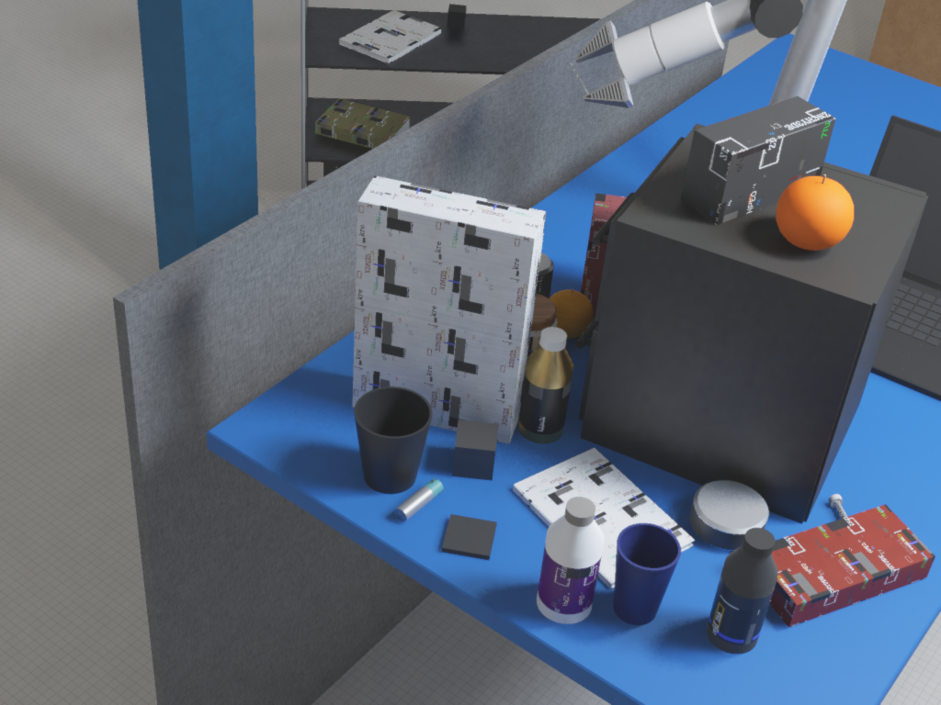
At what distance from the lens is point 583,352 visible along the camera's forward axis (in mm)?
1812

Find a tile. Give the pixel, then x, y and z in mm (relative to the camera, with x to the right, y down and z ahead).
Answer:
(469, 537), at (-2, 205, 1529)

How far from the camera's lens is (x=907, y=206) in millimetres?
1553

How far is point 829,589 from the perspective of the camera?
4.812 feet

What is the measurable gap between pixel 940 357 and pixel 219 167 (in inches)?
68.97

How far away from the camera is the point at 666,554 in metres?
1.442

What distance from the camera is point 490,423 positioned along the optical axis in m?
1.619

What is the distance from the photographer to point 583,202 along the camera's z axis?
210.0 cm

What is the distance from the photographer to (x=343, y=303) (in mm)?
1985

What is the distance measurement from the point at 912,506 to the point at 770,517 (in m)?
0.178

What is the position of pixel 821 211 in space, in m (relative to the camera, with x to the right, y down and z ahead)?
(0.359, -0.145, 1.417)

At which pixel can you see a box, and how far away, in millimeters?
(446,300), 1557 millimeters

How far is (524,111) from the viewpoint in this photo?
85.58 inches

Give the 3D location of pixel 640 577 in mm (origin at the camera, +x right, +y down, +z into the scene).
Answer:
(172, 229, 1401)

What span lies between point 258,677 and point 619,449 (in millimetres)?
909

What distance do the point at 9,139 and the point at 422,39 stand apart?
4.267ft

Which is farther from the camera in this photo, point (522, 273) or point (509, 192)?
point (509, 192)

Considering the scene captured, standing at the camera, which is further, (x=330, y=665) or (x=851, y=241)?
(x=330, y=665)

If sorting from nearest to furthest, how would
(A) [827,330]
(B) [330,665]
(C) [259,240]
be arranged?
1. (A) [827,330]
2. (C) [259,240]
3. (B) [330,665]
